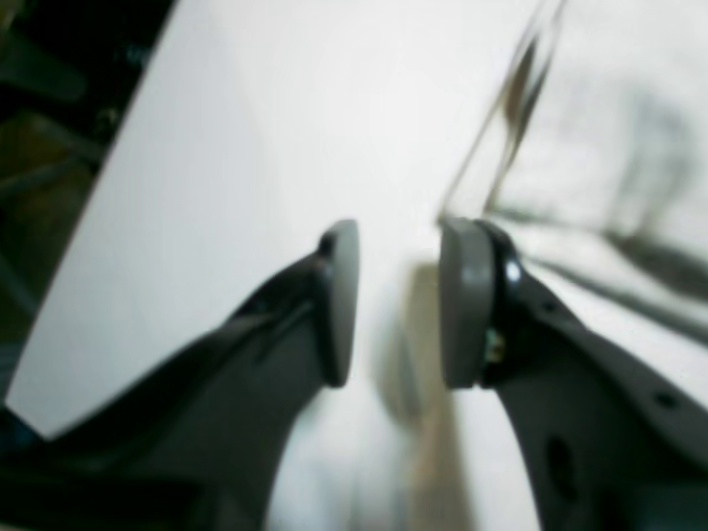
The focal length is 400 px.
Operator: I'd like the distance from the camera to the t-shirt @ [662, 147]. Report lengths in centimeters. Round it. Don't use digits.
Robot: Ten centimetres
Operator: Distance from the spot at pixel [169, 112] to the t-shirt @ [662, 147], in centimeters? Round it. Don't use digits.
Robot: Seventeen centimetres
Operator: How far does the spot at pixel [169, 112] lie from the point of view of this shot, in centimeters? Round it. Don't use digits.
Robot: Seventeen centimetres
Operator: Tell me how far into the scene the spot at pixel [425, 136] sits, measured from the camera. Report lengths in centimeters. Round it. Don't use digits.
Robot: Thirteen centimetres
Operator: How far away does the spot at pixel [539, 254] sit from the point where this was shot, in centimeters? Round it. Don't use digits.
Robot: Eleven centimetres
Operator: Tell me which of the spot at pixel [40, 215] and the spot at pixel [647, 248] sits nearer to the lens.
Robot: The spot at pixel [647, 248]
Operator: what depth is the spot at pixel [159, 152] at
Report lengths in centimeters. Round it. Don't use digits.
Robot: Seventeen centimetres
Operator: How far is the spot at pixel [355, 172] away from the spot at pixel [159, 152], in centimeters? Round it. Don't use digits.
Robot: Eight centimetres
